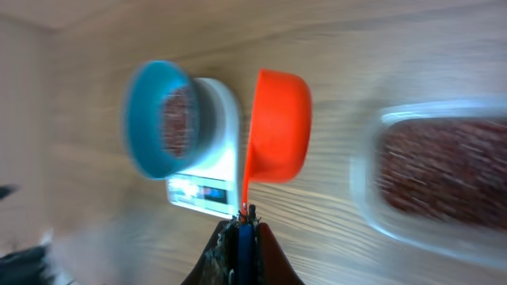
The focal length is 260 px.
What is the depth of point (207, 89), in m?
0.368
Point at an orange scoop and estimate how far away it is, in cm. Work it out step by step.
Pixel: (280, 123)
Edge pixels: (249, 140), (307, 148)
Apparent size = sqrt((307 - 249)^2 + (148 - 140)^2) = 59 px
Real size ≈ 2.9 cm
Depth = focal length * real size / apparent size = 260 * 2.9 / 59 = 12.8 cm
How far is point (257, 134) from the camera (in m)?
0.118
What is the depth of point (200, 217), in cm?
45.5
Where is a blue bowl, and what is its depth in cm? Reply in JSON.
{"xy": [159, 77], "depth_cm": 39.5}
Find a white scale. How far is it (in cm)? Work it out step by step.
Pixel: (203, 186)
Edge pixels: (198, 211), (231, 92)
Apparent size = sqrt((231 - 198)^2 + (211 - 92)^2) = 123 px
Real size ≈ 20.6 cm
Depth = focal length * real size / apparent size = 260 * 20.6 / 123 = 43.5 cm
